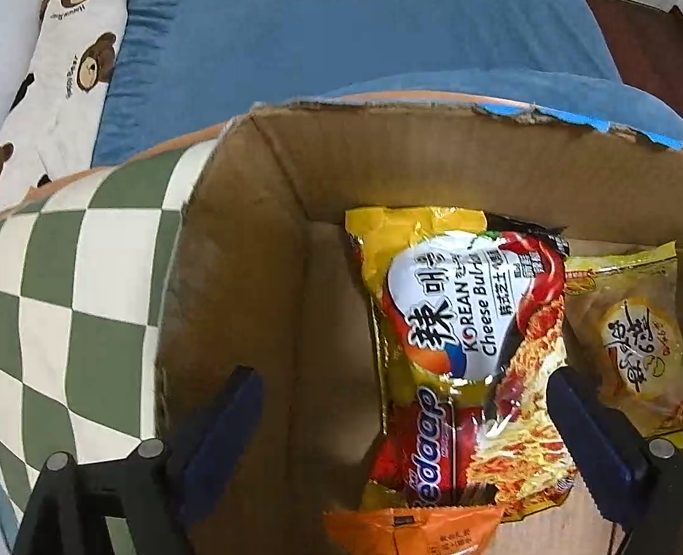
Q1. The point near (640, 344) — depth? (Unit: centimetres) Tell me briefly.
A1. About 14.3cm.

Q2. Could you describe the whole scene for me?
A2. An open cardboard box holds several packaged foods, including a colourful packet labelled as Korean cheese flavour and an orange wrapper near the bottom. Two dark gripper fingers reach in from the lower edge. Around the box are blue fabric, a green-and-white checkered cloth and a pale cloth with brown bears.

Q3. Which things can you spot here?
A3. Cardboard box, food packets, gripper fingers, checkered cloth, blue fabric, bear-print cloth.

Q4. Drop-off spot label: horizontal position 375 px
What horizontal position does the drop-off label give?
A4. The label gives a horizontal position of 375 px.

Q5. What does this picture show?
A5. It shows a gripper reaching over an open cardboard box with packaged snacks and noodles inside.

